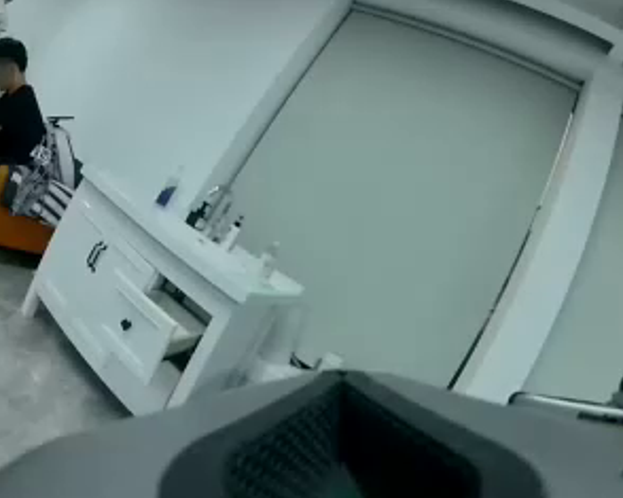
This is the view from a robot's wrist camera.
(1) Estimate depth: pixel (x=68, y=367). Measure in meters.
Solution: 1.222
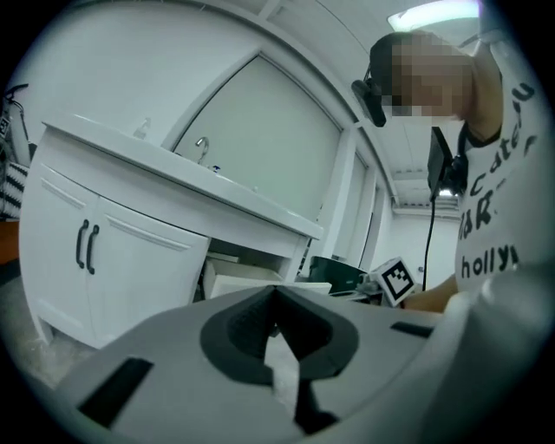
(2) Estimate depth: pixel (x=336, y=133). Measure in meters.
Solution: 1.638
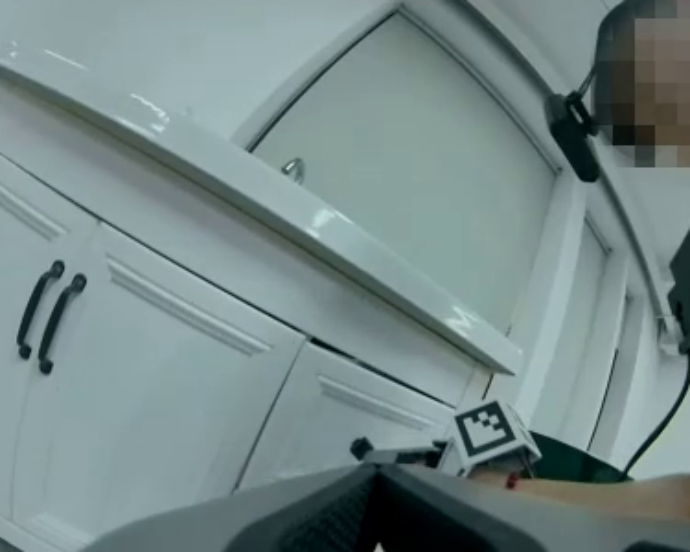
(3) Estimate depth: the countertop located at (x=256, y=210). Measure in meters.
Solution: 0.329
